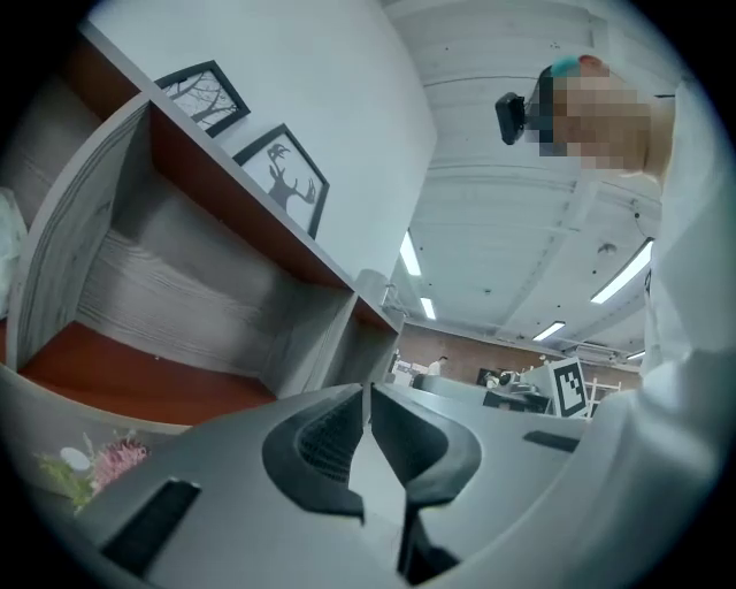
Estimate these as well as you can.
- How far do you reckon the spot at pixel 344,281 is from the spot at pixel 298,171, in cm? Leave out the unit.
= 23.9
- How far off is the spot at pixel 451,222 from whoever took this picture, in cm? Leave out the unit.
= 201.9
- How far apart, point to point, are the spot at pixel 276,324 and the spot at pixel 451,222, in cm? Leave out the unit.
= 232.5
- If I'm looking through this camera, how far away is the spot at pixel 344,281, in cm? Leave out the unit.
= 23.4
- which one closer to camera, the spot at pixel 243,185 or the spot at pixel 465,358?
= spot at pixel 243,185
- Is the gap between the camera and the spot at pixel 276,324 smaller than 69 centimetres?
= Yes.
